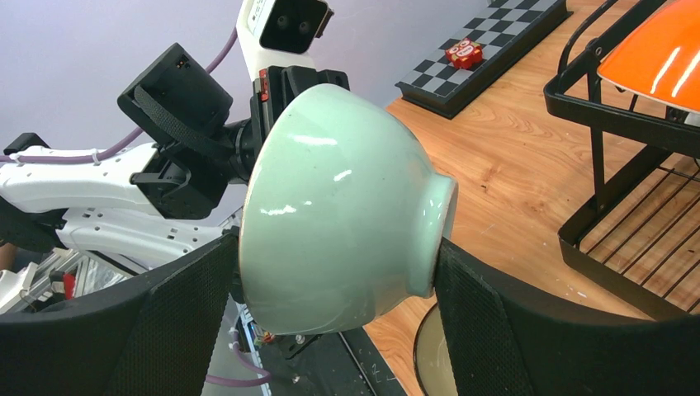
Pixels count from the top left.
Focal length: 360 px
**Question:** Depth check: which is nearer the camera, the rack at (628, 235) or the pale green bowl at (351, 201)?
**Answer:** pale green bowl

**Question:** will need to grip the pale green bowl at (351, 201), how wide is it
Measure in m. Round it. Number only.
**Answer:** 0.07

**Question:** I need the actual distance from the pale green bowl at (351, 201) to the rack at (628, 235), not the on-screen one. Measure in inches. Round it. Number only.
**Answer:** 16

